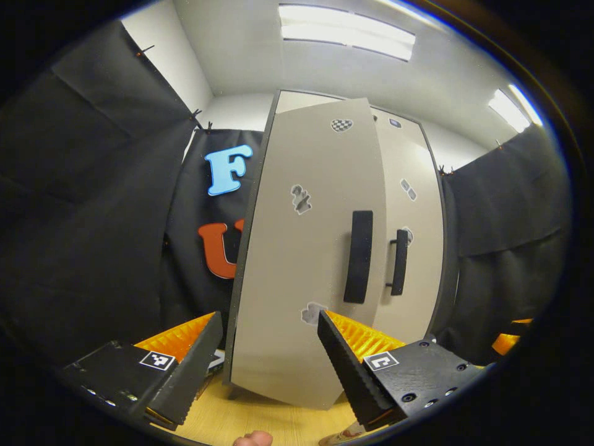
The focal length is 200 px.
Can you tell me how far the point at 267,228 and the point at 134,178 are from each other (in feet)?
2.253

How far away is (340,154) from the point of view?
37.0cm

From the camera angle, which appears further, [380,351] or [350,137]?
[350,137]

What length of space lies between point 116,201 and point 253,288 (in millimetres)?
659

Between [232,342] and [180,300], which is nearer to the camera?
[232,342]

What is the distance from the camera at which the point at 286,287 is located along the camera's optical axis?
0.333 meters

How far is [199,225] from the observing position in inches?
35.39

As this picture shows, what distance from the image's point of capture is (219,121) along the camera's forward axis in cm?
188.5

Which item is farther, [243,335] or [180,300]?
[180,300]

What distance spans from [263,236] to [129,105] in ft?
2.701

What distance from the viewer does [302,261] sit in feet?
1.108

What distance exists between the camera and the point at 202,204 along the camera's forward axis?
3.055 feet

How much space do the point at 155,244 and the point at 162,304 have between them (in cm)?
35.6

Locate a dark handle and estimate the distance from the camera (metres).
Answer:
[358, 256], 0.294 metres

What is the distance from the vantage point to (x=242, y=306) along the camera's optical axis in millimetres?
338

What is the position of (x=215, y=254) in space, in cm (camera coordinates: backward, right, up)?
(-87.3, -38.4, -17.0)

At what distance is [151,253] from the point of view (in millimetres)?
722

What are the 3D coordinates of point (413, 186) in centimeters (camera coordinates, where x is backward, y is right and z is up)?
(-46.3, 31.7, 11.0)
